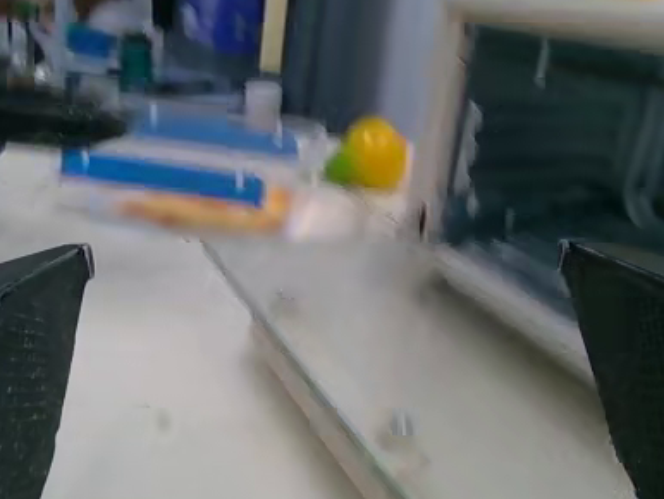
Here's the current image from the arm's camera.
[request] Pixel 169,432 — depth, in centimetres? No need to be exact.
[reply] approx. 30 cm
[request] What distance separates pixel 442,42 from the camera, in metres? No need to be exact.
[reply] approx. 0.41 m
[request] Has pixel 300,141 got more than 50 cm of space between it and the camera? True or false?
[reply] true
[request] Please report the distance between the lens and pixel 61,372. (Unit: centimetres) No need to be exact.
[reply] approx. 9 cm
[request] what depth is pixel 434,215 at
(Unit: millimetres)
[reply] approx. 435 mm
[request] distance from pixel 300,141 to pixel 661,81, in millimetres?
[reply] approx. 348 mm
